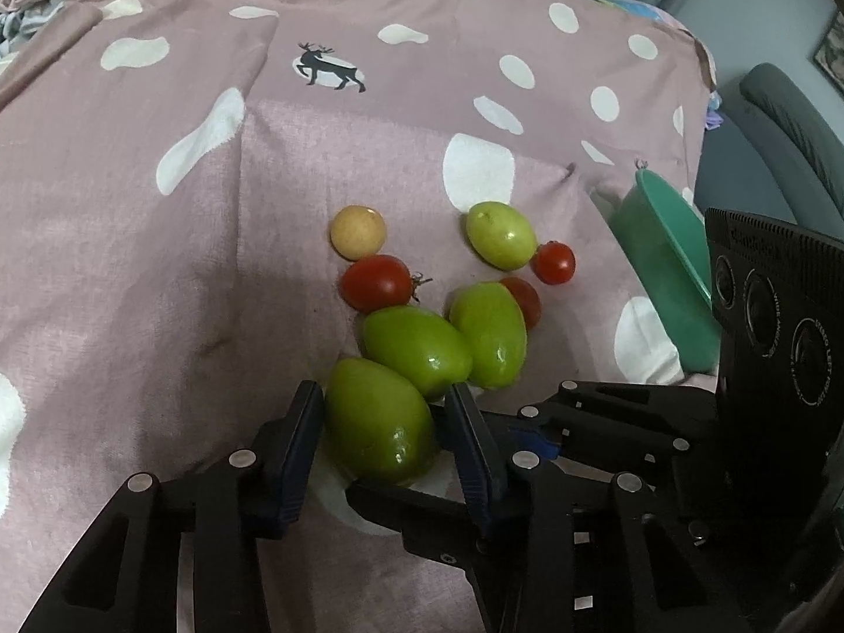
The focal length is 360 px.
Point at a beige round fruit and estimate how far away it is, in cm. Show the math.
Position in the image: (357, 232)
Opposite edges: (337, 253), (378, 212)
Span in pixels = √((378 - 337)² + (253 - 212)²) = 58 px
Real span ≈ 2.8 cm
Depth = focal length × real span / span in pixels = 360 × 2.8 / 58 = 17.4 cm
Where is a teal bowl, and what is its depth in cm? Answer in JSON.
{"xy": [662, 261], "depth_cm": 20.4}
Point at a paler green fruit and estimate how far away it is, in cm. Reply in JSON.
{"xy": [499, 244], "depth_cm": 19.6}
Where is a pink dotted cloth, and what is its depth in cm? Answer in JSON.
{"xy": [97, 261], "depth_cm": 12.3}
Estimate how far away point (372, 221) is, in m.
0.166
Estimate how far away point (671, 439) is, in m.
0.087
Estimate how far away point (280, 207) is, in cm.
16.2
